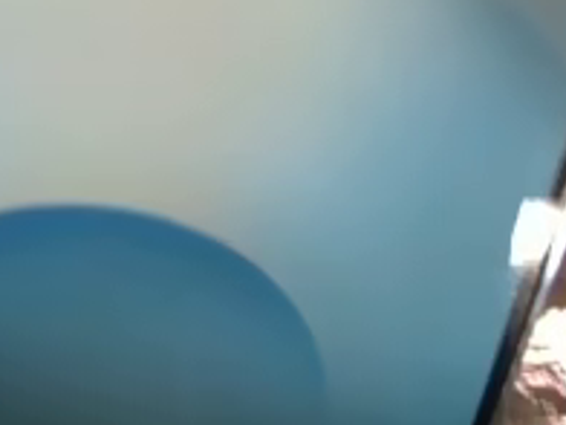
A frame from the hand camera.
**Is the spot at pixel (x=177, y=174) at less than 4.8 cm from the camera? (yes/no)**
no

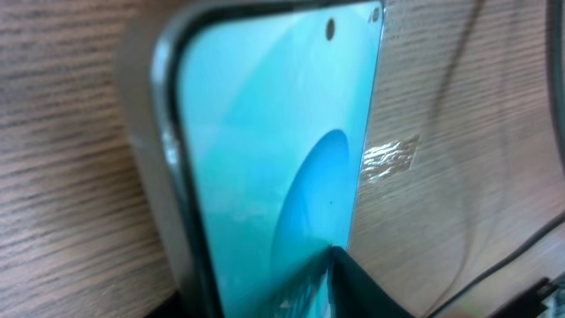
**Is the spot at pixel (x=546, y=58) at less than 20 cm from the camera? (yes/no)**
yes

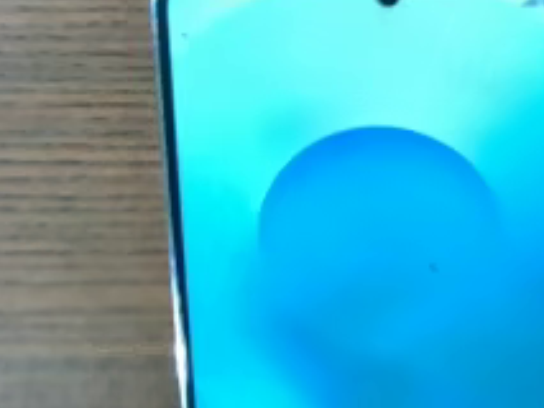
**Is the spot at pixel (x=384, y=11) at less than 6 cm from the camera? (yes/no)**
no

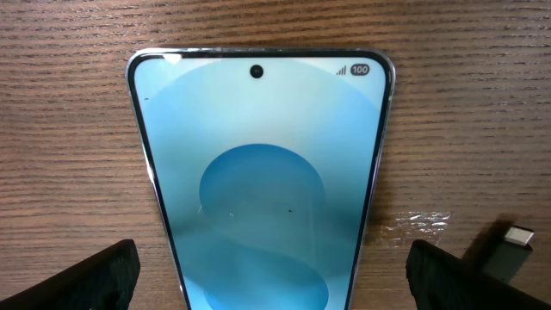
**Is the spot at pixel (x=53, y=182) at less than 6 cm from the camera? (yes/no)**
no

